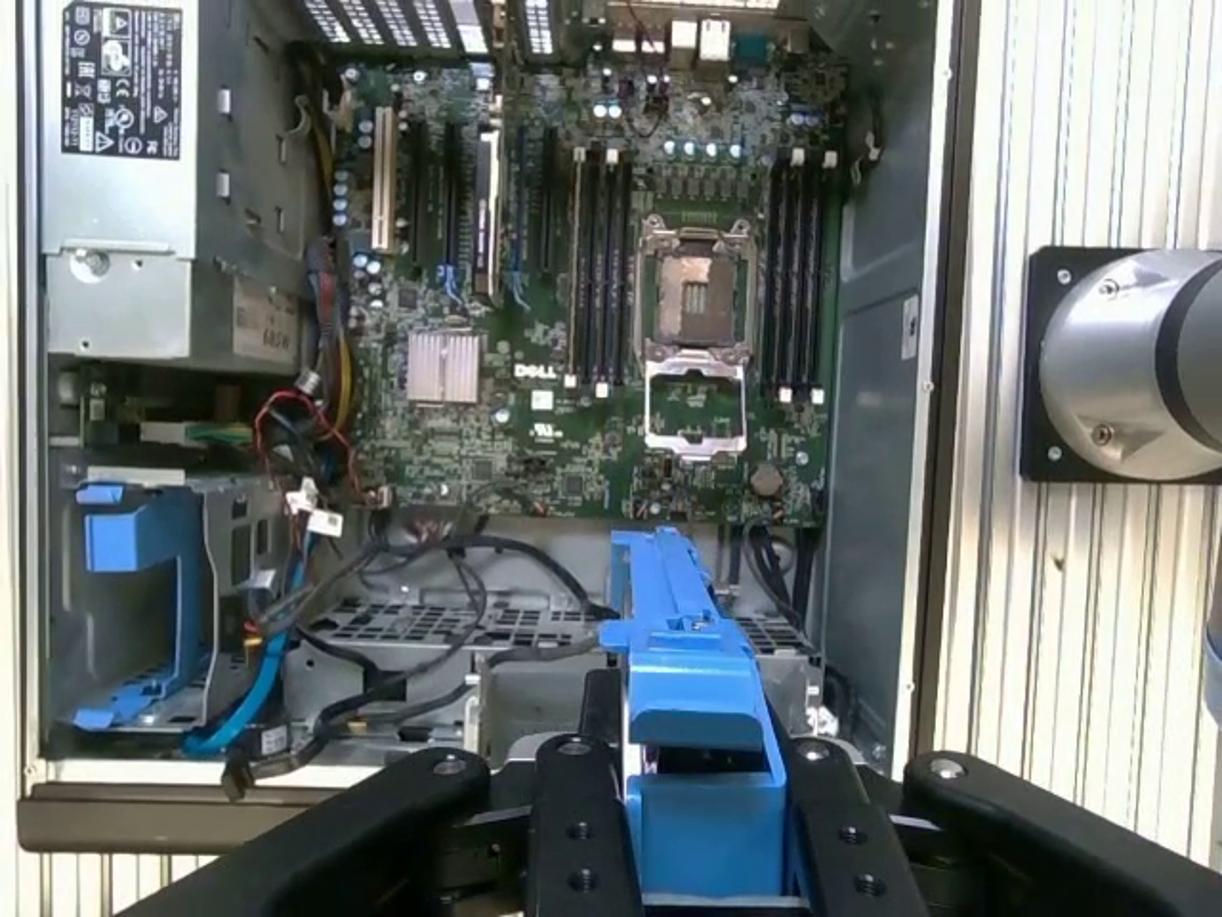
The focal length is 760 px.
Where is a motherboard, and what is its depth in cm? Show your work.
Location: (592, 253)
Opposite edges: (348, 275), (834, 287)
Size in the image = √((834 − 348)² + (287 − 275)²) = 486 px
True size ≈ 31.2 cm
Depth = focal length × true size / size in the image = 760 × 31.2 / 486 = 48.8 cm
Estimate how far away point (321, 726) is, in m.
0.361
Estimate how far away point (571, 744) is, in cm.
11.3
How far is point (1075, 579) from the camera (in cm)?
53.9
